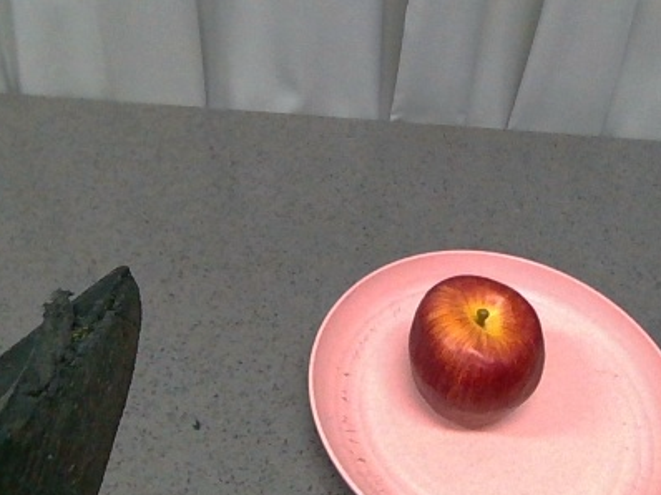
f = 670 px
**Question:** Work out how far the gripper fingertips are from the plate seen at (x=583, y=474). (Unit: cm) Roughly is fine. Say it as you would aloud.
**Answer:** Thirty-three centimetres.

**Question:** how far till the fingertips are even with the apple
(Unit: cm) Roughly is fine. Say it as you would aloud.
**Answer:** Nineteen centimetres.

**Question:** If I want the fingers aimed exactly at the apple, how do I shift them without going forward? (Unit: cm) Roughly is fine. Say it as you would aloud.
**Answer:** Right: six centimetres, down: twenty centimetres.

